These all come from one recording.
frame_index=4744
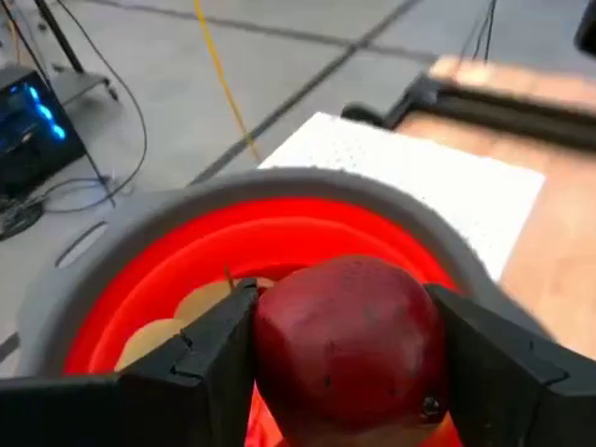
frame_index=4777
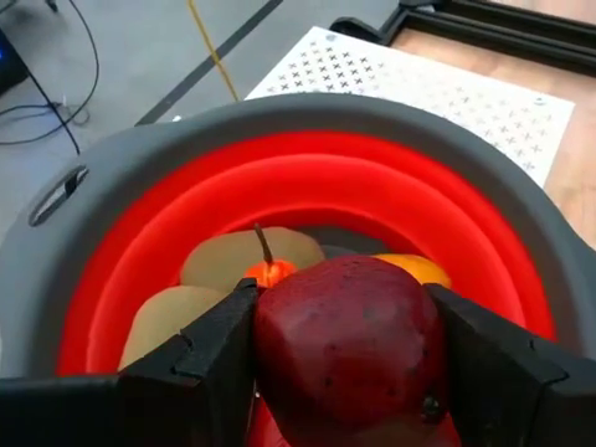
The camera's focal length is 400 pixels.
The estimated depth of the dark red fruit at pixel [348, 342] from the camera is 7.6cm.
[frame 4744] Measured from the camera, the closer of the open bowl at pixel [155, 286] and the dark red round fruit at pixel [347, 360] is the dark red round fruit.
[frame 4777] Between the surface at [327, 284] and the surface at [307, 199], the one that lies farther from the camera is the surface at [307, 199].
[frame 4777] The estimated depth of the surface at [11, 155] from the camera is 174.0cm.
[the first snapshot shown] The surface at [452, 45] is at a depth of 247.9cm.
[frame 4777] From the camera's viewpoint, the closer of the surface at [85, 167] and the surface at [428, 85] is the surface at [85, 167].
